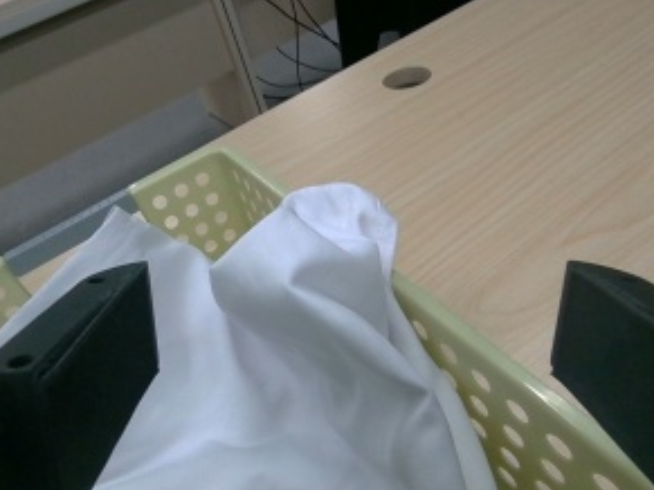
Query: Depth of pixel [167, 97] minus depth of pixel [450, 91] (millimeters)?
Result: 1125
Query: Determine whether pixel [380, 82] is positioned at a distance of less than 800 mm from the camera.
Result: Yes.
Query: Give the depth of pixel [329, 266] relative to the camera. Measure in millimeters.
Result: 151
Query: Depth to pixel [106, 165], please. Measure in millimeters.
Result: 2105
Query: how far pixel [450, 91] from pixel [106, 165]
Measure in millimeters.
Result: 1976
